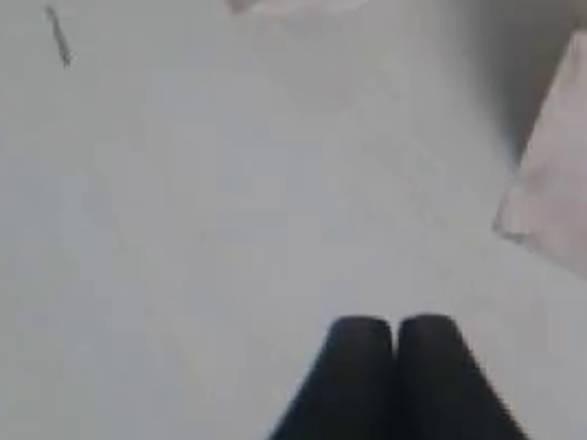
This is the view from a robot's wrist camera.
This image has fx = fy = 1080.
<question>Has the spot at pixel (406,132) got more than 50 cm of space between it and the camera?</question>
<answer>no</answer>
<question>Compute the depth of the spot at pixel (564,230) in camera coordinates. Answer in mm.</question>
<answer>171</answer>
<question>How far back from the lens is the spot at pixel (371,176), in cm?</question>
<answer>22.3</answer>
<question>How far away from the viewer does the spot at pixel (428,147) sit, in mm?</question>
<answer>218</answer>
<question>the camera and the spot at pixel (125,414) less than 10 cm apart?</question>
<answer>no</answer>
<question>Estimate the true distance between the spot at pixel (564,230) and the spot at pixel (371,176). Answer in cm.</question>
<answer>6.0</answer>
